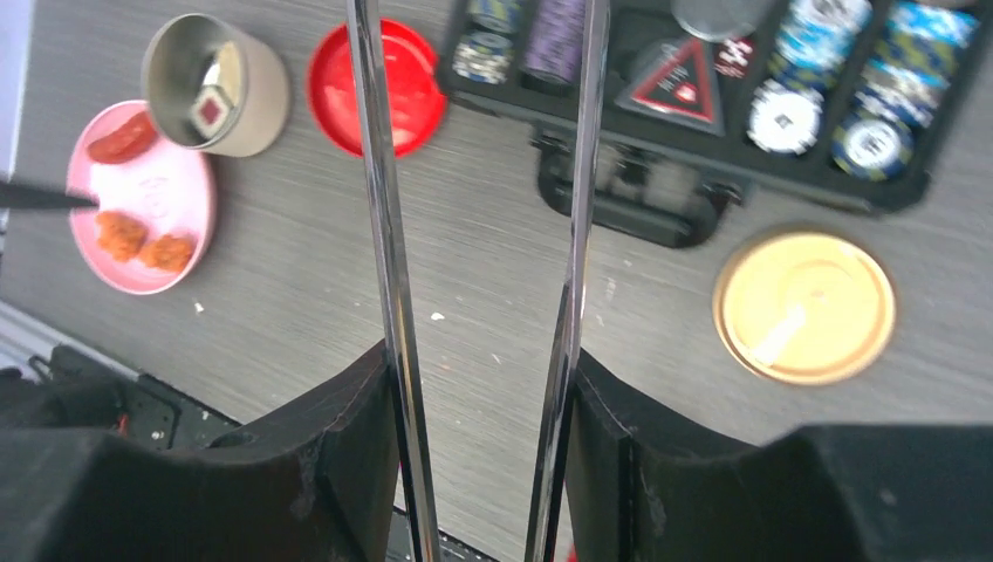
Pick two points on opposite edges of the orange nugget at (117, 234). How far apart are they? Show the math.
Actual size ≈ 4.5 cm
Endpoints: (108, 252), (127, 216)
Apparent size = √((127 − 108)² + (252 − 216)²) = 41 px
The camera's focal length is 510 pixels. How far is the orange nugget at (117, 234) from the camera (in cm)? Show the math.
Distance from the camera = focal length × actual size ÷ apparent size = 510 × 4.5 ÷ 41 = 56.0 cm
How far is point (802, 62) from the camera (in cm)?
31.1
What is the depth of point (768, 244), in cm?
35.7
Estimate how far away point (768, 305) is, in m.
0.361
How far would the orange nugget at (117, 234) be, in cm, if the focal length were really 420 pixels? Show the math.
Distance from the camera = focal length × actual size ÷ apparent size = 420 × 4.5 ÷ 41 = 46.1 cm
